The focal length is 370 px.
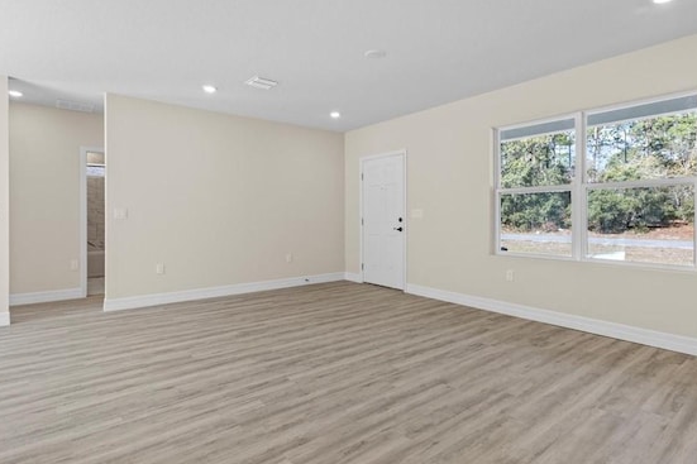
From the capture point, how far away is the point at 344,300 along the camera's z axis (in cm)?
516

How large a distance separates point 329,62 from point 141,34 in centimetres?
167

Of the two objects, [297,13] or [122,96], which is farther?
[122,96]

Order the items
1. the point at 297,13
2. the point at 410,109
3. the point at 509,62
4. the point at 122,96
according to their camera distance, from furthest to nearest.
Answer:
the point at 410,109 > the point at 122,96 > the point at 509,62 > the point at 297,13

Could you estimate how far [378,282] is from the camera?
20.5 feet

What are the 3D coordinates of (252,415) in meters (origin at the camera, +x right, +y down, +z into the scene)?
(-0.57, 1.08, 2.14)

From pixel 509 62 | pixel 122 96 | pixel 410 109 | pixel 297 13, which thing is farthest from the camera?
pixel 410 109

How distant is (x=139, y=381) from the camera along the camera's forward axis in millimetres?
2541

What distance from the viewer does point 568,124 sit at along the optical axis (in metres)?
4.09

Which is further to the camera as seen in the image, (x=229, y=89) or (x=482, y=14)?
(x=229, y=89)

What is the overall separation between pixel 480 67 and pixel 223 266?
422 cm

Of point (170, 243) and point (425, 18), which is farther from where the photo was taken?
point (170, 243)

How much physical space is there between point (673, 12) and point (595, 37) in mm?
489

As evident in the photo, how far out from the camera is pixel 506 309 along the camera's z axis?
449 cm

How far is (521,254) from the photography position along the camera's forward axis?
4.42 m

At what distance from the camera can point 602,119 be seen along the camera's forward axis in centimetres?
382

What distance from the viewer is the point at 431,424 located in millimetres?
2103

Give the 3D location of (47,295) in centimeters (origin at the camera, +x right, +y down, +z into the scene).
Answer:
(-428, 90, 497)

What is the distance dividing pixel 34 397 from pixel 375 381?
2.25m

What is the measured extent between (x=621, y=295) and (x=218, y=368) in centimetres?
373

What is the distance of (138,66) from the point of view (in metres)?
3.57

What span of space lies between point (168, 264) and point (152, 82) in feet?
7.68

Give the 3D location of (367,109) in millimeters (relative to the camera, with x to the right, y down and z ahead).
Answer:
(261, -1774, 5290)
